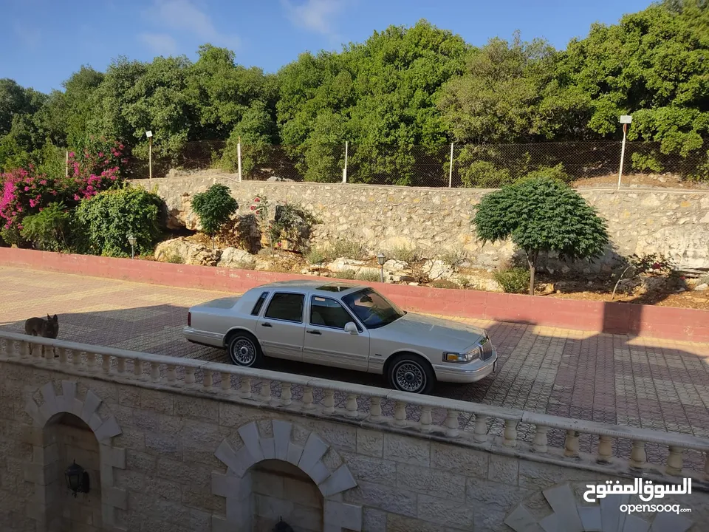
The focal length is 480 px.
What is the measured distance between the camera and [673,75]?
59.7 ft

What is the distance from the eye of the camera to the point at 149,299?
46.9 feet

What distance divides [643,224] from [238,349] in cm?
1360

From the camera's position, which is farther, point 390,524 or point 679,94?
point 679,94

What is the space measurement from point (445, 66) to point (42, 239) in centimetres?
2023

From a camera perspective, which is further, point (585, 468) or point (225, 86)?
point (225, 86)

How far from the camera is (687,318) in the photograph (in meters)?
10.4

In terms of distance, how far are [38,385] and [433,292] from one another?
889 cm

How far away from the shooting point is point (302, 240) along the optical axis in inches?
779

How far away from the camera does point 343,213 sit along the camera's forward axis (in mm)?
19625

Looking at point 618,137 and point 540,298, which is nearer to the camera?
point 540,298

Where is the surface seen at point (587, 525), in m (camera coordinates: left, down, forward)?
(-2.38, 2.66, 4.96)

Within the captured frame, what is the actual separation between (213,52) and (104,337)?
86.5 ft

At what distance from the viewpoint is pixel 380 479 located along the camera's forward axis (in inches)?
239

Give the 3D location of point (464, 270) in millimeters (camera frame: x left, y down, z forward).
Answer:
(-3837, 167, 16844)

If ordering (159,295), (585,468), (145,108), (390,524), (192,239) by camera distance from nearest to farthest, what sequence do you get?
(585,468) < (390,524) < (159,295) < (192,239) < (145,108)

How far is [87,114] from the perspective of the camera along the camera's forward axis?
30.5 m

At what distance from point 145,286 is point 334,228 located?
24.4ft

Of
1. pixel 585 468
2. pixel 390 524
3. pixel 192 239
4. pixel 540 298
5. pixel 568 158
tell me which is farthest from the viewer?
pixel 192 239

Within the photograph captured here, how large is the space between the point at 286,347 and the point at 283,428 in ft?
4.86

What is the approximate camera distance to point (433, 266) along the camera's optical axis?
16922mm

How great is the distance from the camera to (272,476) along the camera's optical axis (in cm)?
719

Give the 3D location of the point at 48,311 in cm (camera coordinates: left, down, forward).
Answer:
(795, 118, 1259)
